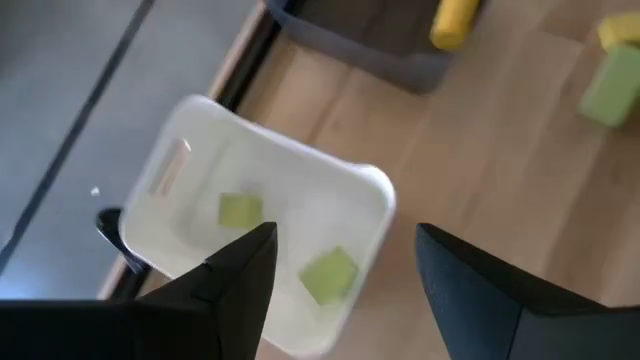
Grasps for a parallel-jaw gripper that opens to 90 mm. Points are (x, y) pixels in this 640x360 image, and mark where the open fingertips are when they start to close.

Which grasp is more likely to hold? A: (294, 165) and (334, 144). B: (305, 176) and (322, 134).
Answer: A

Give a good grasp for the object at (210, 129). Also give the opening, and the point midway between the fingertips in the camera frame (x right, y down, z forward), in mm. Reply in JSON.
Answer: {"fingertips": [[273, 148], [285, 130]], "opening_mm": 21, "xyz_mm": [-42, -43, 318]}

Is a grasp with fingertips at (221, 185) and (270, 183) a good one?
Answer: No

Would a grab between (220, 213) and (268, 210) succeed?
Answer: Yes

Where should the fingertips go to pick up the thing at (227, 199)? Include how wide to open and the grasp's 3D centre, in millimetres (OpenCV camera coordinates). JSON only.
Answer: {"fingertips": [[225, 242], [262, 180]], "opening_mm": 70, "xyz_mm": [-76, 28, 315]}

